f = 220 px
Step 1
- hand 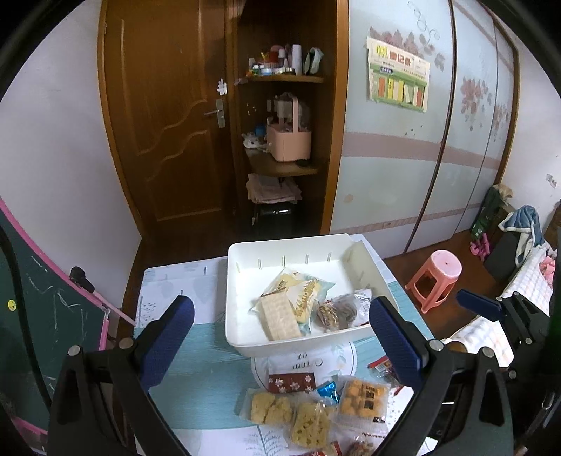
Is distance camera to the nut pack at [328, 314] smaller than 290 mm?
No

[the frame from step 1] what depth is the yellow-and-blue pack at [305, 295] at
437 mm

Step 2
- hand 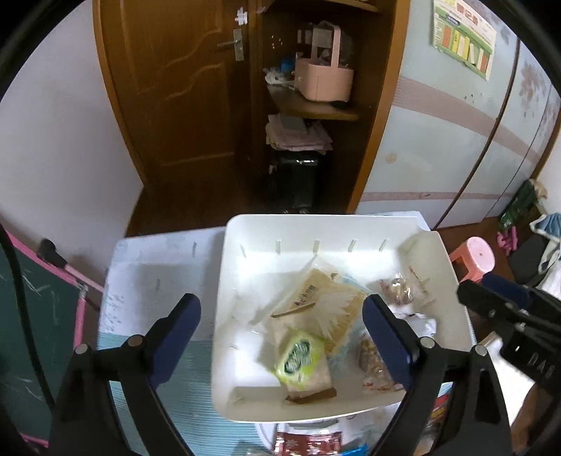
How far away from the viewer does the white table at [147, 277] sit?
317 mm

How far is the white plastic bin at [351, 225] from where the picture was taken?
296 mm

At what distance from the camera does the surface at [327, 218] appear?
286 mm

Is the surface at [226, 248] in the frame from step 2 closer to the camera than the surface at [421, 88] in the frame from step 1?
Yes

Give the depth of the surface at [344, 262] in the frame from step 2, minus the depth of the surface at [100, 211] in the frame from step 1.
-613 mm

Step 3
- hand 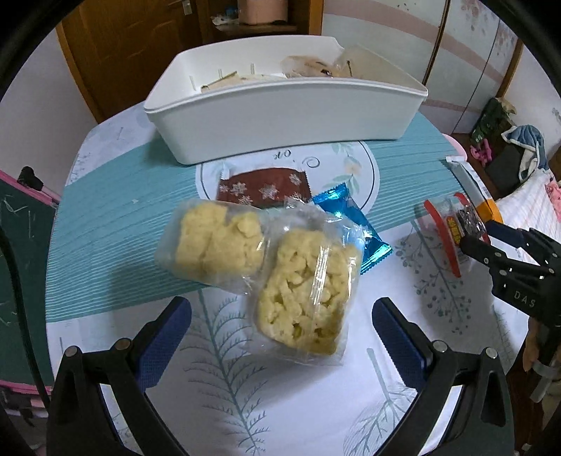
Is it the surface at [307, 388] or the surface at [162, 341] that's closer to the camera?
The surface at [162, 341]

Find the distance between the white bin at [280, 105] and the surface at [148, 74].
1393 mm

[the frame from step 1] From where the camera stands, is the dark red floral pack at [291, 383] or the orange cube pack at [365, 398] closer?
The orange cube pack

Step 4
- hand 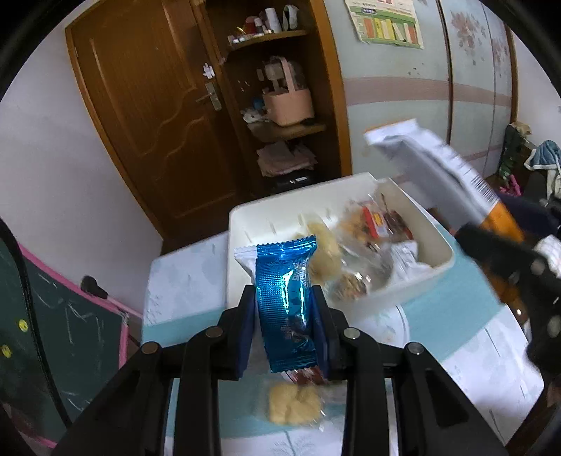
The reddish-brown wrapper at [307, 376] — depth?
239 mm

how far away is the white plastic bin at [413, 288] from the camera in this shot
243 mm

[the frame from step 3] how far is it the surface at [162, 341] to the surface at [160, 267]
112 mm

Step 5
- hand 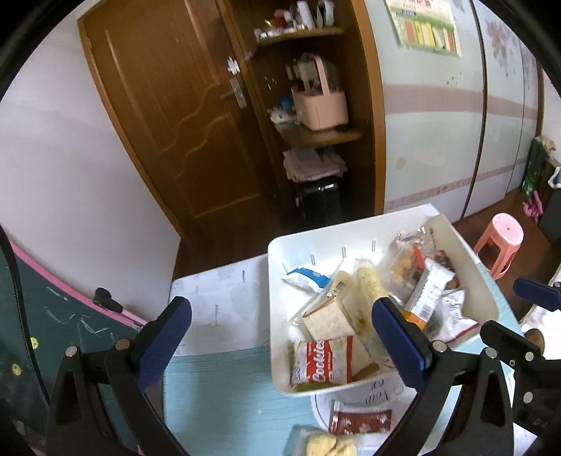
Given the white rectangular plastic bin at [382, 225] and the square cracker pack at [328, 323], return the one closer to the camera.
The square cracker pack

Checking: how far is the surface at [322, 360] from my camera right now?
245 mm

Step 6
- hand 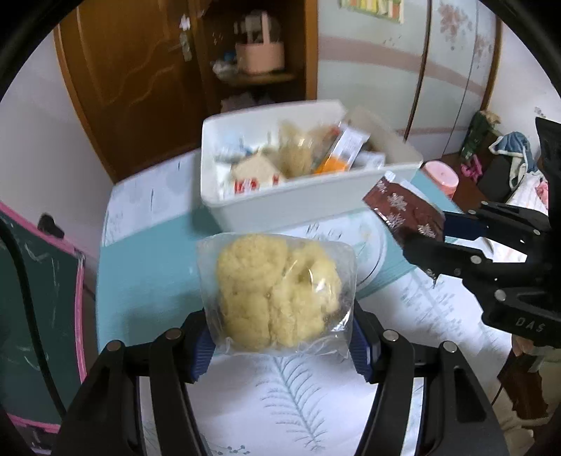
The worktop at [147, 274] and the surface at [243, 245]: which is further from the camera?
The worktop at [147, 274]

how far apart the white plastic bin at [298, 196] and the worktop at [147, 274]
238 mm

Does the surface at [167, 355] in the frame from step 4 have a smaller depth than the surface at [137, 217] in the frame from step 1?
Yes

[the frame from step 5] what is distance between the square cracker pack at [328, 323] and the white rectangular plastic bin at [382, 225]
192 mm

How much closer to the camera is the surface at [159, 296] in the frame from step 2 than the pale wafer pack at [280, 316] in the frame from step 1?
99 mm

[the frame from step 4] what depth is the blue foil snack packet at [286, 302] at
103 mm

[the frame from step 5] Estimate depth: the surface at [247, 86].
983 mm

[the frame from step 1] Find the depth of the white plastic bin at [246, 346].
309 mm

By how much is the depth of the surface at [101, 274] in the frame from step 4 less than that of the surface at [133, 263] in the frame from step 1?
531 mm

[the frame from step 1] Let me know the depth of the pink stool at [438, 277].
980 mm

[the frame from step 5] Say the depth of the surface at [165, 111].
990 mm

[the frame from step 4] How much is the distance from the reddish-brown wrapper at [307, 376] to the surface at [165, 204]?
1550 mm

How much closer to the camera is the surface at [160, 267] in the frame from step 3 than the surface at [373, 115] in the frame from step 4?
573 mm

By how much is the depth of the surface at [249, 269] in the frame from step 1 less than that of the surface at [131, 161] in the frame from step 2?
623 mm

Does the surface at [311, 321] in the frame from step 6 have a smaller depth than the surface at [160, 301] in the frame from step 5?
Yes

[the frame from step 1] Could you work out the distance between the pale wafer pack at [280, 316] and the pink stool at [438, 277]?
1089 mm

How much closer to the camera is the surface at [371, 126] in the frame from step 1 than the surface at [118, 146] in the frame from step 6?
291 mm

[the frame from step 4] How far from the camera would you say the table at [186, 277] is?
432 mm

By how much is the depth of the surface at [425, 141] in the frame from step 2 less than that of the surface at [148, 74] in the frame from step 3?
205 mm

